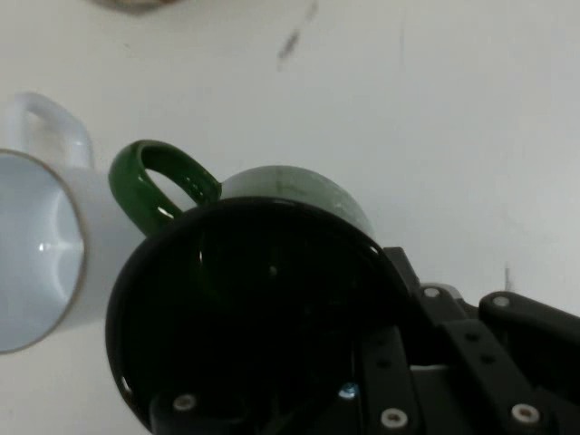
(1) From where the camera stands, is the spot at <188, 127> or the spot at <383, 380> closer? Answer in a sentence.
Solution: Checking the spot at <188, 127> against the spot at <383, 380>, the one with less depth is the spot at <383, 380>.
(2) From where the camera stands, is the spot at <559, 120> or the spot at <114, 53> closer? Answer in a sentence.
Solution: Checking the spot at <559, 120> against the spot at <114, 53>, the one with less depth is the spot at <559, 120>.
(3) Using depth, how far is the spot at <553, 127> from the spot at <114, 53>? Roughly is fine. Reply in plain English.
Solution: Straight-line distance, the spot at <553, 127> to the spot at <114, 53>: 0.29 m.
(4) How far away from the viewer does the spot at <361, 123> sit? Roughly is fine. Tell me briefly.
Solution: The depth of the spot at <361, 123> is 0.34 m.
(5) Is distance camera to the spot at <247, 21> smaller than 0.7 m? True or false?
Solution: True.
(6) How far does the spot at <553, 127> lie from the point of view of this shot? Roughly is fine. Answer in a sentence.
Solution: By my estimate, the spot at <553, 127> is 0.32 m from the camera.
